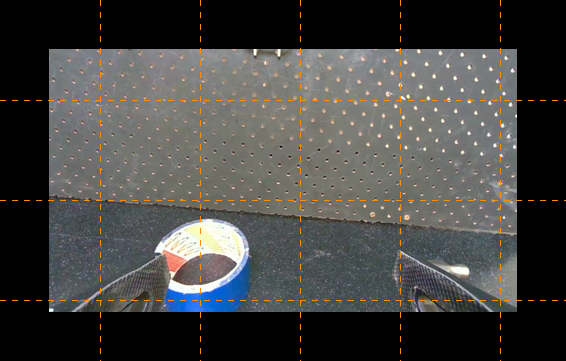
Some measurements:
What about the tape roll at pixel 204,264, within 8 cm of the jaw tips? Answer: No.
